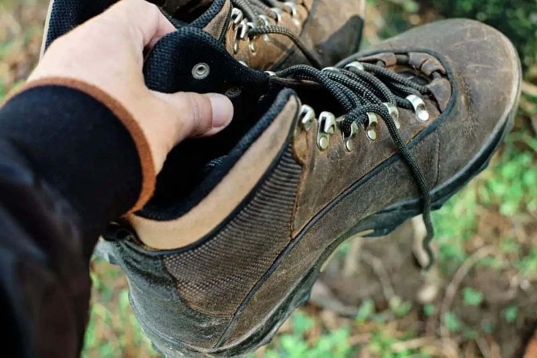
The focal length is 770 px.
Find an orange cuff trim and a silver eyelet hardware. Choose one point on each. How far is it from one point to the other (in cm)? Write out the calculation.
Orange cuff trim: at (121, 117), depth: about 34.4 cm
Silver eyelet hardware: at (325, 129), depth: about 43.5 cm
Offset in the image plane: about 9.8 cm
Depth offset = 43.5 - 34.4 = 9.1 cm
Total distance = sqrt(offset in the image plane^2 + depth offset^2) = sqrt(9.8^2 + 9.1^2) = 13.4 cm
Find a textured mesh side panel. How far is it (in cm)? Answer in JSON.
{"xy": [239, 246], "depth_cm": 40.8}
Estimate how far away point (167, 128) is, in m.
0.365
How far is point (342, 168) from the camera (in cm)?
45.3
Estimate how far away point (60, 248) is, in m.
0.310
